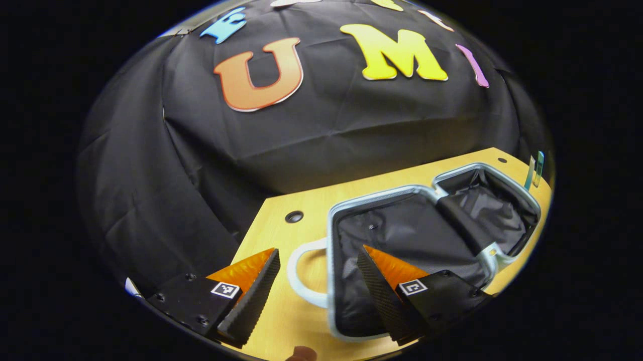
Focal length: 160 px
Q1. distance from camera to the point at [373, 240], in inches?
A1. 9.3

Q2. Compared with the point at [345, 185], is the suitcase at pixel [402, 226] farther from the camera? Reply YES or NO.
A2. NO.

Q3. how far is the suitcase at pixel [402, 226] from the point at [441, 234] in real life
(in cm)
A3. 7.4

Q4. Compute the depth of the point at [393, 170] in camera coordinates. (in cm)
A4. 47.5

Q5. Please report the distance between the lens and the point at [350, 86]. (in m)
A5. 0.356

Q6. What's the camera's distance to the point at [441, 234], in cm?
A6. 18.8

